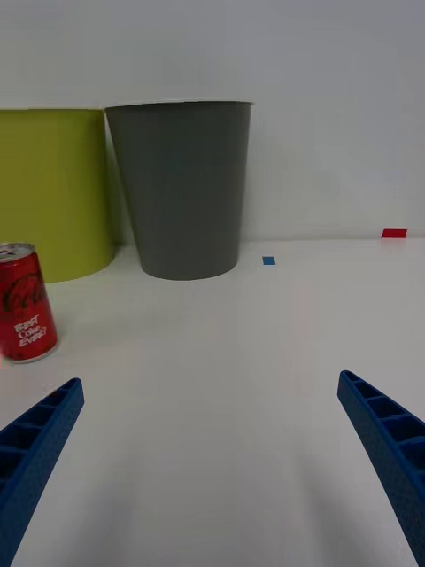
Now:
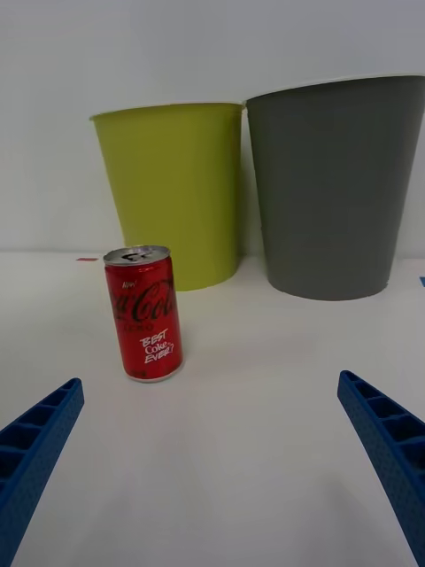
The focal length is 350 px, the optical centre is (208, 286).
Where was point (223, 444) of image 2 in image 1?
[89, 399]
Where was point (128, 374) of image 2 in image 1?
[6, 358]
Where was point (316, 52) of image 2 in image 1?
[170, 65]
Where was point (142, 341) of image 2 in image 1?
[15, 327]
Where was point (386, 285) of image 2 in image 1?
[236, 264]
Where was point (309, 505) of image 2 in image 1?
[148, 427]
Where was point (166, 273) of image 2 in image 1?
[33, 267]
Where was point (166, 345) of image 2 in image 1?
[40, 328]
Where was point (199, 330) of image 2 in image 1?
[75, 314]
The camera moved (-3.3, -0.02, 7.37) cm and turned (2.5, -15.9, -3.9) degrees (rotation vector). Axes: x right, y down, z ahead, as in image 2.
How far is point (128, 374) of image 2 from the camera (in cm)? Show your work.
Match in image 1: (6, 358)
Lens distortion: small
Without the rotation = (6, 358) rotated by (-2.5, 15.9, 3.9) degrees = (115, 356)
Parallax in y = 356 - 374 = -18 px
Pixels from centre = 356 - 286 = 70 px
Depth = (focal length × move down - pixels from centre × move ahead) / parallax = (350 × (-0.02) - 70 × 7.37) / (-18) = (-7 - 515.9) / (-18) = -522.9 / (-18) = 29.0 cm
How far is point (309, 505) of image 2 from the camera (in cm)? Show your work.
Match in image 1: (148, 427)
Lens distortion: small
Without the rotation = (148, 427) rotated by (-2.5, 15.9, 3.9) degrees = (236, 442)
Parallax in x = 236 - 309 = -73 px
Pixels from centre = 236 - 208 = 28 px
Depth = (focal length × move right - pixels from centre × move ahead) / parallax = (350 × (-3.3) - 28 × 7.37) / (-73) = (-1155 - 206.36) / (-73) = -1361.36 / (-73) = 18.6 cm
